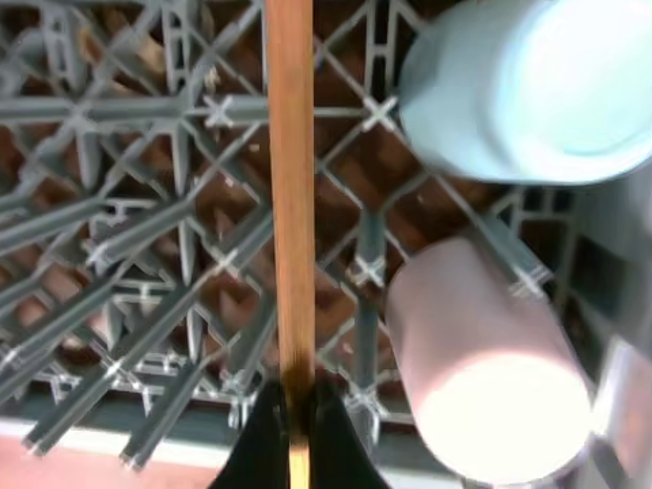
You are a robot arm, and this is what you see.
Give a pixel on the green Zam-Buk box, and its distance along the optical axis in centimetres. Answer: Not in frame.
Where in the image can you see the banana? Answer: No banana visible.
